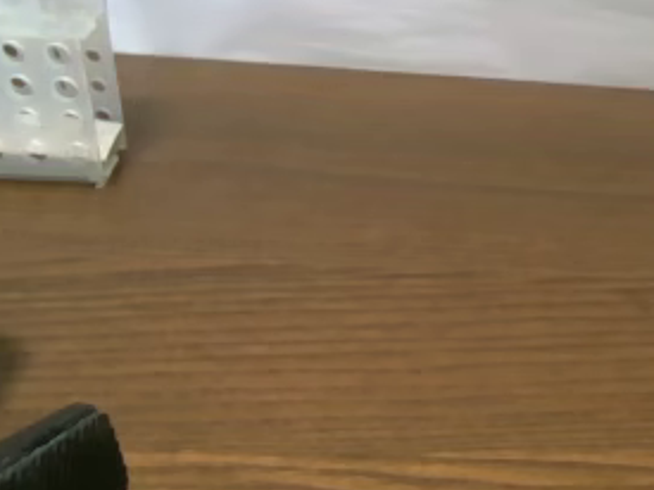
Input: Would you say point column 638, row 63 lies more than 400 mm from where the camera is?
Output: Yes.
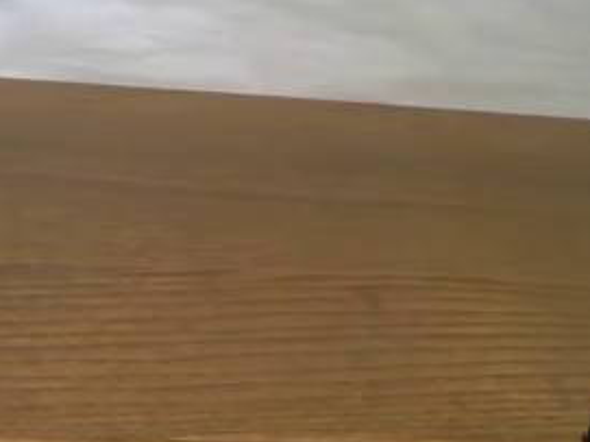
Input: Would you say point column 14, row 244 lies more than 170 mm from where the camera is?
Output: Yes.
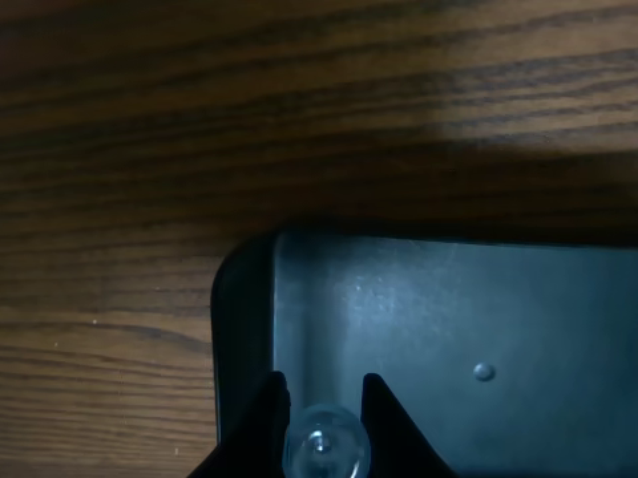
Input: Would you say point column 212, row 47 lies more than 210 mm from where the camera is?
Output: No.
